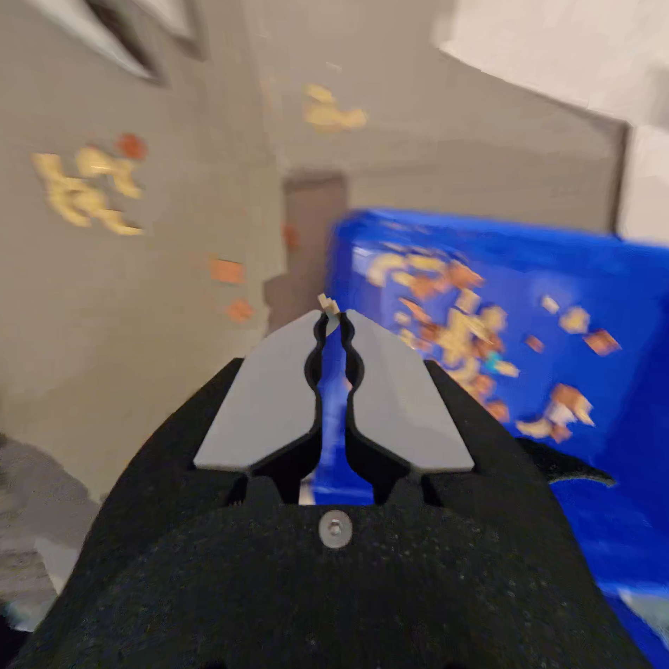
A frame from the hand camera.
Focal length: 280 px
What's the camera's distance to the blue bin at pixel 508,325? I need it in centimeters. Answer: About 24.1 cm.
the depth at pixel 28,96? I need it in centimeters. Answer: About 19.8 cm.
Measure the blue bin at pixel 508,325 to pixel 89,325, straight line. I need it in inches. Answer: About 14.1 in.
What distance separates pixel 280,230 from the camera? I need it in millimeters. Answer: About 225 mm.
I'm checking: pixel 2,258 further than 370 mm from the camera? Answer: No.
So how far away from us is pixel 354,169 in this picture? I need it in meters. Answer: About 0.212 m.
